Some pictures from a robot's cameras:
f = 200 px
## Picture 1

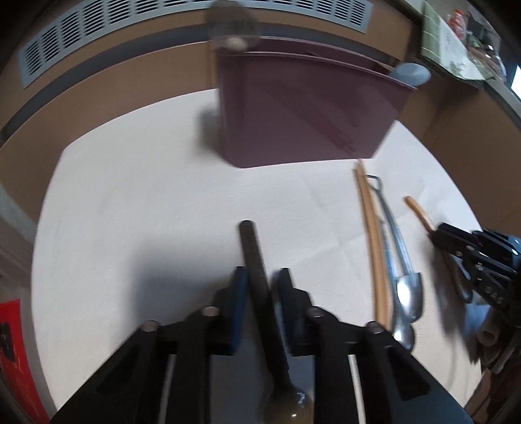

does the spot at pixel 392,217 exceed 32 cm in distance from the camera No.
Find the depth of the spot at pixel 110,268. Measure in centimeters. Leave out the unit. 12
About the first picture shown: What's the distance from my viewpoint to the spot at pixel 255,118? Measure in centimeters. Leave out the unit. 13
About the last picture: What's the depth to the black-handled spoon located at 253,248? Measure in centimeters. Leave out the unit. 13
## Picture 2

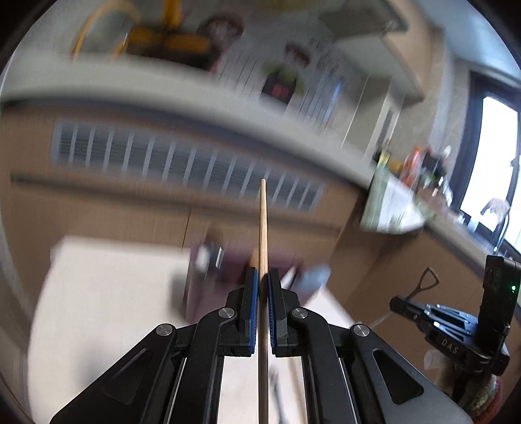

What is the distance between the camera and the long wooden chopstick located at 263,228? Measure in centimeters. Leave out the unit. 15
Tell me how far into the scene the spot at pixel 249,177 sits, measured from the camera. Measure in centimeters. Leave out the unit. 38
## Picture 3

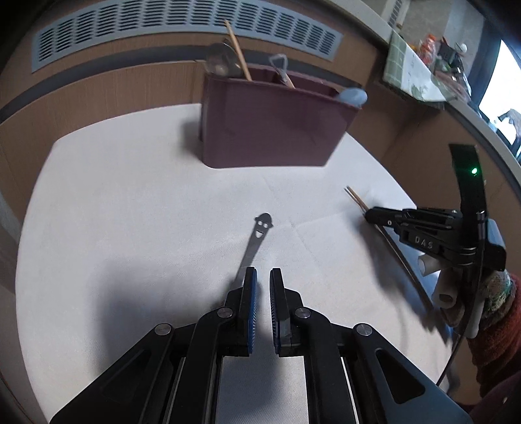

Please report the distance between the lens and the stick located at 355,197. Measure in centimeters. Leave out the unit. 25
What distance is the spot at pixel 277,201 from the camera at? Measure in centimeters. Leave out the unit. 21
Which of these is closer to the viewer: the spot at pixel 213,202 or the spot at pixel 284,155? spot at pixel 213,202
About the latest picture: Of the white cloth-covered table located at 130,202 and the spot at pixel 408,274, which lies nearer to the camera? white cloth-covered table located at 130,202
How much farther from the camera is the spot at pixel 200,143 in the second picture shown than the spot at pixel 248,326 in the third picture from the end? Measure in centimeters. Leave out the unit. 20
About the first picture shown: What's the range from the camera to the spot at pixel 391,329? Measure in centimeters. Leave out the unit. 11
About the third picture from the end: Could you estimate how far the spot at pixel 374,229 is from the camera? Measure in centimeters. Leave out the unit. 15
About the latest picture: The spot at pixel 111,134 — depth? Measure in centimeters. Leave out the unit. 21
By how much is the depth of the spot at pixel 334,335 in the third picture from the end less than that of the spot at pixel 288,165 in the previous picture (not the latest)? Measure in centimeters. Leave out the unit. 34
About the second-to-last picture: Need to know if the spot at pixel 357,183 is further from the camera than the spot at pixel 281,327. Yes.
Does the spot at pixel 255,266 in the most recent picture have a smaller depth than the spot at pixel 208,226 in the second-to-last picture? Yes.
